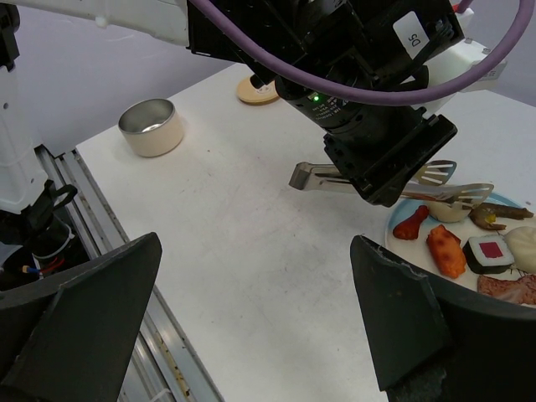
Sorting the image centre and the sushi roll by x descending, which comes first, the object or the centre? the object
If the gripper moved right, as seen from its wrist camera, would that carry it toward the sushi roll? yes
